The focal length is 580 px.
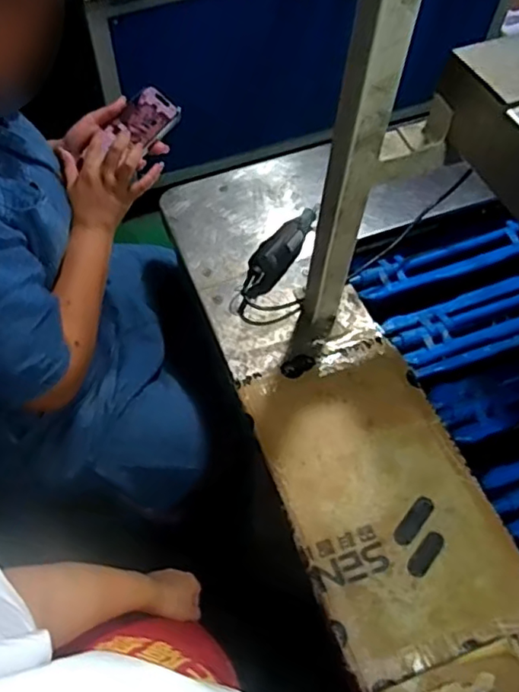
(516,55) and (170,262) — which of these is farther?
(170,262)

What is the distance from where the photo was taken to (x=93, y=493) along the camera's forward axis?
3.469ft

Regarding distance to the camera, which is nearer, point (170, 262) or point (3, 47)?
point (3, 47)

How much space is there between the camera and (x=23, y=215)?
0.616 meters

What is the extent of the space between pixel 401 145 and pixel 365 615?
54.4 cm

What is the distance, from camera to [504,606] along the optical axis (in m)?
0.691

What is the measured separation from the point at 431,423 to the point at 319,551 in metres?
0.236

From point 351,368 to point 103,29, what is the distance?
3.890 ft

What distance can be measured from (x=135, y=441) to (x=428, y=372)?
0.564m

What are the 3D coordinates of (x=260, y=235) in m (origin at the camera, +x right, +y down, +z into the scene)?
(0.000, -0.187, 1.011)

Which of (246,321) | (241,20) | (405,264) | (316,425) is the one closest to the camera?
(316,425)

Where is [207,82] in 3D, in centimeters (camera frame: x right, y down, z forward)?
(-15.6, -76.7, 173.3)

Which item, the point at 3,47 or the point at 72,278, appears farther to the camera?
the point at 72,278

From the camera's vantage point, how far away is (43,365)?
2.100 feet

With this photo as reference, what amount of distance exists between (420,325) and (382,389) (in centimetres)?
18.5

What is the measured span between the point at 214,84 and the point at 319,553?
1.466 m

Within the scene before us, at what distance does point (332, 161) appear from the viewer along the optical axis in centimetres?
67.8

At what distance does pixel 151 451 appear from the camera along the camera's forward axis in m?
0.926

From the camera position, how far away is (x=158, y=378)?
1018 mm

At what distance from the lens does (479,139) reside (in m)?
0.636

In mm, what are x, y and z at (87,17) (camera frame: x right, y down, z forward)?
(-437, -828, 1477)

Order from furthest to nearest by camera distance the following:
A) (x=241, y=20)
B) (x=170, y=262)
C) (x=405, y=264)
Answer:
(x=241, y=20) → (x=170, y=262) → (x=405, y=264)

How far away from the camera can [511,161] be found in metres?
0.604
